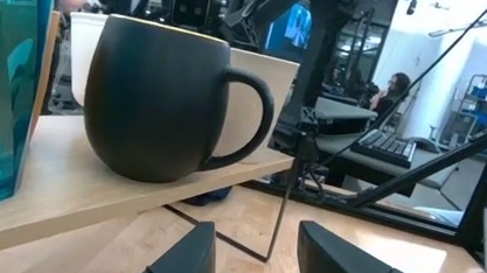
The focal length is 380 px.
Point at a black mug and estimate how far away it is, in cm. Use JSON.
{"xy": [162, 72], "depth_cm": 23.5}
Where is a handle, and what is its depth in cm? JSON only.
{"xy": [235, 76], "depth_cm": 26.0}
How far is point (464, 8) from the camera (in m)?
4.29
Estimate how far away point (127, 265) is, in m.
0.44
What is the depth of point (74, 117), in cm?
40.8
